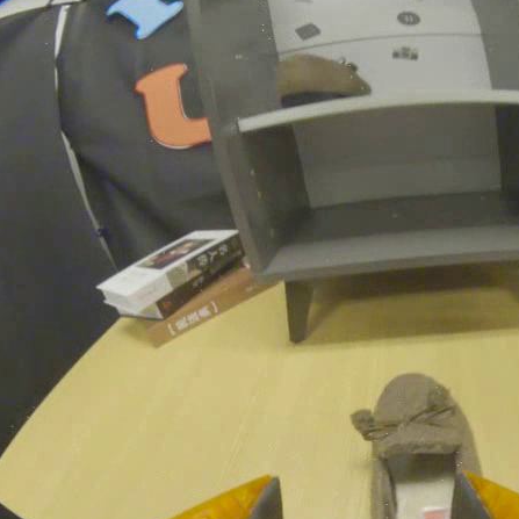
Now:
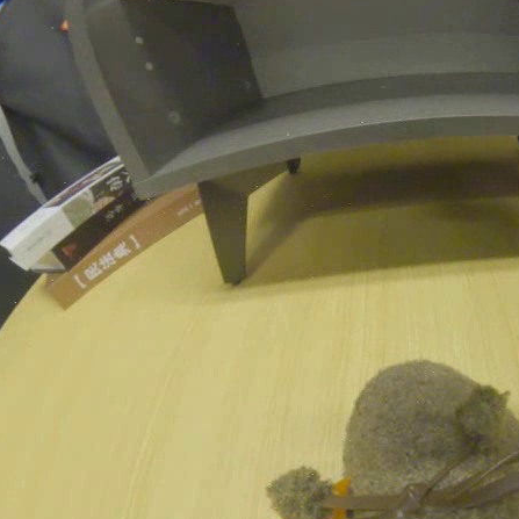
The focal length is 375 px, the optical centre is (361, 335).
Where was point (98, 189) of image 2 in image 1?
[190, 263]
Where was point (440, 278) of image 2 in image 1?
[422, 344]
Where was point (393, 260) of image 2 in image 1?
[395, 333]
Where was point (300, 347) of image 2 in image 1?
[340, 379]
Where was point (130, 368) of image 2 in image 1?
[227, 388]
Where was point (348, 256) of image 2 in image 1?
[368, 329]
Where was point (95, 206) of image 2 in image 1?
[188, 275]
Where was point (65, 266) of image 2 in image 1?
[162, 316]
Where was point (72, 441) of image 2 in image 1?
[183, 428]
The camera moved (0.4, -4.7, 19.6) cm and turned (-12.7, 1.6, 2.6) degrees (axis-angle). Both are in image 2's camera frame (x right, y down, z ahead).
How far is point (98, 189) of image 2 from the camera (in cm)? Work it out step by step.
Same point in image 1: (190, 263)
Lens distortion: too large to triangulate
Estimated depth ≈ 33.0 cm
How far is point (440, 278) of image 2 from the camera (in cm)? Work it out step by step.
Same point in image 1: (422, 344)
Lens distortion: too large to triangulate
Estimated depth ≈ 27.4 cm
